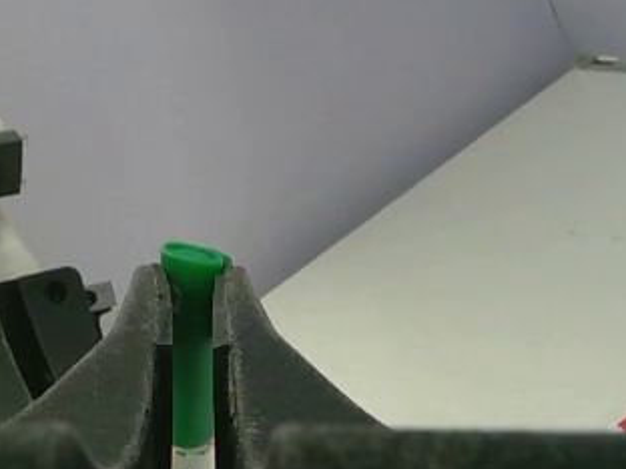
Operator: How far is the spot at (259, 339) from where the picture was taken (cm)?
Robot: 10.5 cm
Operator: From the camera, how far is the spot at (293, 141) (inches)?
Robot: 32.4 in
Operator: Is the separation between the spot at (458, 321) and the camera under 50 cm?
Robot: no
